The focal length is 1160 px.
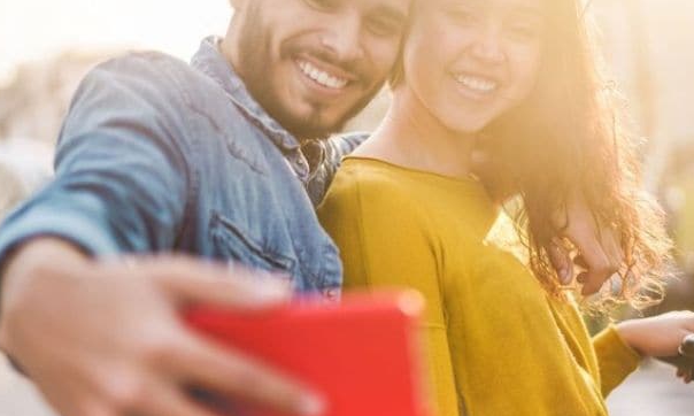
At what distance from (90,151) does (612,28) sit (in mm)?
37890

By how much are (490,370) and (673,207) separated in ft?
24.6

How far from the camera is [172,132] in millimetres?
1171

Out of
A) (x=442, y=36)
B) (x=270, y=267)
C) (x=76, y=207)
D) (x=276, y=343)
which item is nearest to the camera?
(x=276, y=343)

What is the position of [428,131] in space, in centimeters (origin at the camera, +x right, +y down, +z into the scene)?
(15, -14, 214)

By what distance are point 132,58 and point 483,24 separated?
35.7 inches

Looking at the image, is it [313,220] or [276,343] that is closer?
[276,343]

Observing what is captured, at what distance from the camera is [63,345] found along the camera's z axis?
2.56 feet

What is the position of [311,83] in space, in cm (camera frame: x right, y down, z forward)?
(-5, -17, 160)

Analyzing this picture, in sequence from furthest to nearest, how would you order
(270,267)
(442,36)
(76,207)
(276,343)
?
(442,36), (270,267), (76,207), (276,343)

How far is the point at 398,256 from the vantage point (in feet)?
5.96

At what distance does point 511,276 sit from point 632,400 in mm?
5548

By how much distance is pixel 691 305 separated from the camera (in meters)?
8.12

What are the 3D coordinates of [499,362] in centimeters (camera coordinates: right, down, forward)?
(25, 25, 189)

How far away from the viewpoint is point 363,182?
1897 millimetres

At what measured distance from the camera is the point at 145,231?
3.34ft

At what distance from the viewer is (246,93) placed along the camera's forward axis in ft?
5.13

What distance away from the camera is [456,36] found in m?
2.01

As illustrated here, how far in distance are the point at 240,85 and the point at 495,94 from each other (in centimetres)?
65

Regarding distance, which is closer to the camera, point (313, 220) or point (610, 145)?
point (313, 220)

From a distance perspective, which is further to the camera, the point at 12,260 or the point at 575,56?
the point at 575,56

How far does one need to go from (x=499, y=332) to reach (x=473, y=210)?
0.26m

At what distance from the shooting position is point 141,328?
2.45 feet
